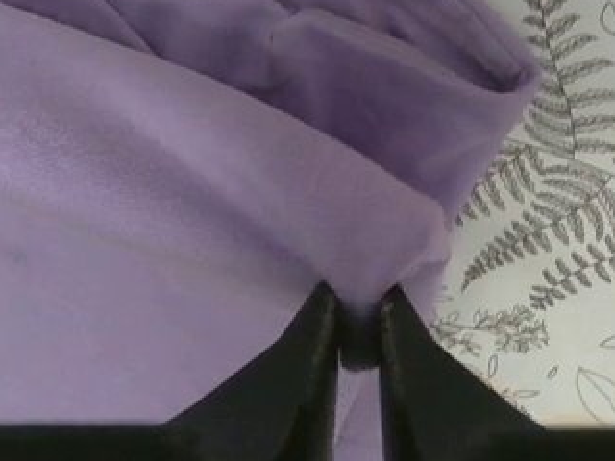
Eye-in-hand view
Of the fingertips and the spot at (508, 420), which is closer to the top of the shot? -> The fingertips are closer to the top edge than the spot at (508, 420).
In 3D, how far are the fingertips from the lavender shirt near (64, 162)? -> That's about 7 cm.
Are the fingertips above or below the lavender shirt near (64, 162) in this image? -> In the image, the fingertips are below the lavender shirt near (64, 162).
